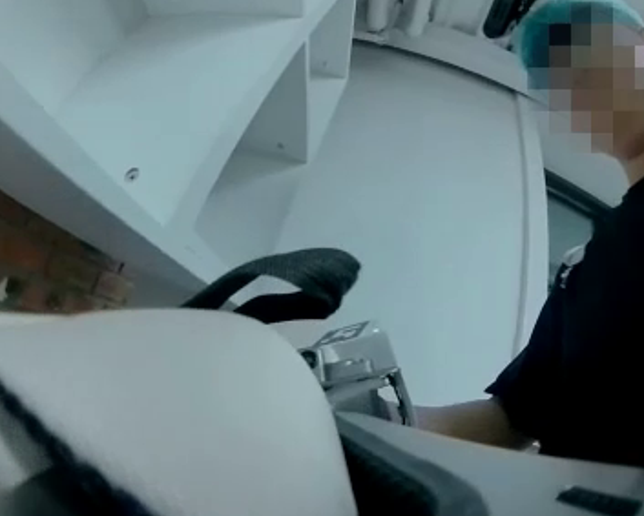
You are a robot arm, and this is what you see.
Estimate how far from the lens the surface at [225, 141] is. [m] 0.223 meters
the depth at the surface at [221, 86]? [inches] 9.1 inches
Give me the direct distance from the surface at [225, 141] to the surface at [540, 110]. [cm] 168.3 centimeters
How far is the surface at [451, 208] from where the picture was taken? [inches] 36.8 inches
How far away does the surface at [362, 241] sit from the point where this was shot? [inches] 34.1 inches
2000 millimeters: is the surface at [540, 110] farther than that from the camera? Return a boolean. false
